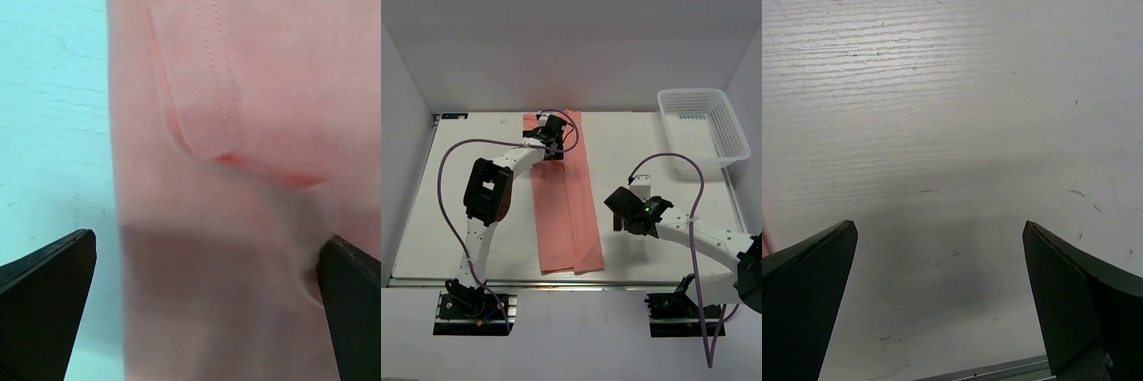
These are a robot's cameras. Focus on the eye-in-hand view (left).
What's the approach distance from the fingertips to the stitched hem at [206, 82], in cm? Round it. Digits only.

6

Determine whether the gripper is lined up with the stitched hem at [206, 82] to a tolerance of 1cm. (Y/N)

N.

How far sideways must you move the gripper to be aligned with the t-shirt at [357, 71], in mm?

right 60

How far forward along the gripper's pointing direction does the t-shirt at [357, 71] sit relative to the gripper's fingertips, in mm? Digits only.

55

